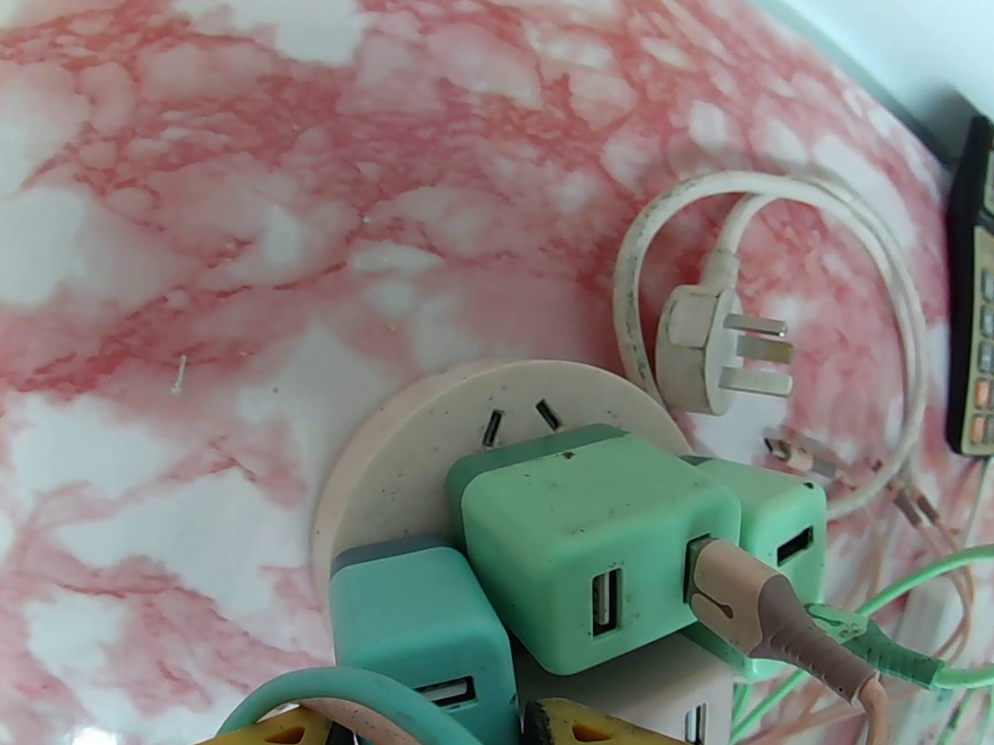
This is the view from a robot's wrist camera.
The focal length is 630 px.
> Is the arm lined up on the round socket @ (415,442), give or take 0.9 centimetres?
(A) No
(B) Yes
(A)
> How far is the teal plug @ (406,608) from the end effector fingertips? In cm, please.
1.7 centimetres
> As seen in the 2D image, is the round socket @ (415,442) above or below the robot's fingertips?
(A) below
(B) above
(B)
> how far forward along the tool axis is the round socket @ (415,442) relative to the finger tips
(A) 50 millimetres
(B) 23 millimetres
(A)
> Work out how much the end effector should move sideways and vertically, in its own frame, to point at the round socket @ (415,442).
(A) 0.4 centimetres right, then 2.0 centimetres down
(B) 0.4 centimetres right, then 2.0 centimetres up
(B)
